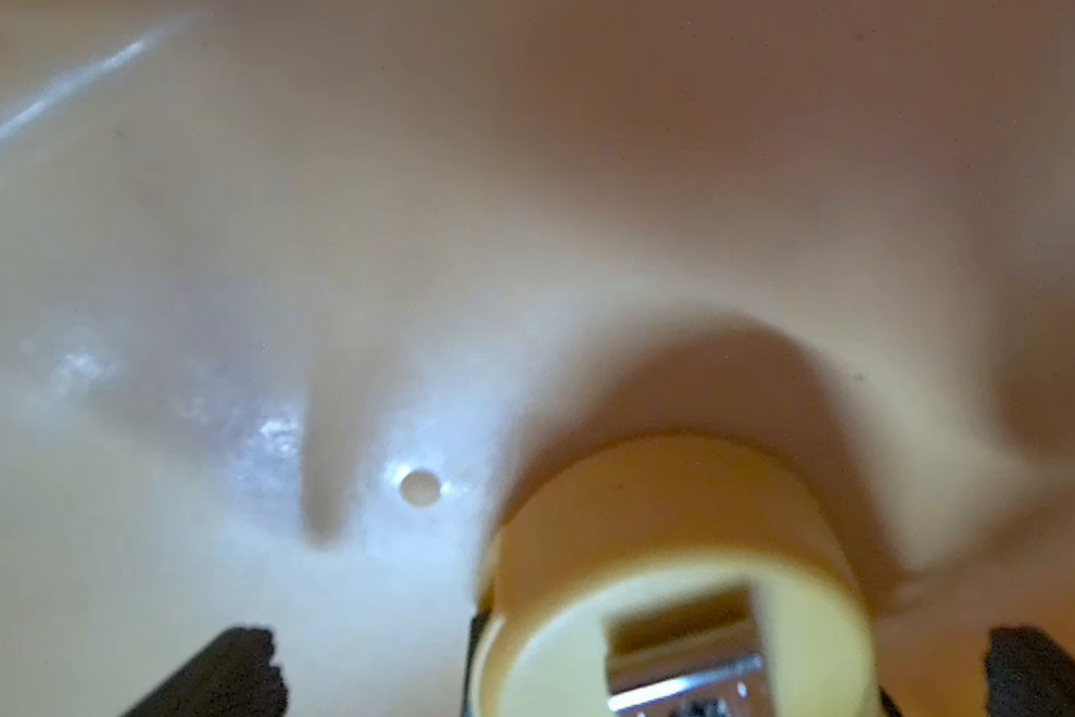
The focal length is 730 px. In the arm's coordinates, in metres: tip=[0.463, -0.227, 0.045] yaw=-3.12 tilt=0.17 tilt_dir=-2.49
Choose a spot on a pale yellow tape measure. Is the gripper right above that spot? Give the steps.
Pale yellow tape measure: pixel (679, 656)
Going straight down, the gripper lands at: (607, 620)
Gap right in the image ≈ 0.010 m
Gap up in the image ≈ -0.005 m
Image right, in the arm's axes = (cos(yaw), sin(yaw)) = (cos(-3.12), sin(-3.12)) = (-1.000, -0.022)
Image up, in the arm's axes = (-sin(yaw), cos(yaw)) = (0.022, -1.000)
Move = gap right × image right + gap up × image up = 0.010 × (-1.000, -0.022) + (-0.005) × (0.022, -1.000) = (-0.010, 0.005) m
Target = tip + move = (0.463, -0.227) + (-0.010, 0.005) = (0.453, -0.222) m
Length of the move = √((-0.010)² + 0.005²) = 0.011 m
Lined up (within 0.02 m)? 0.011 < 0.02, so yes
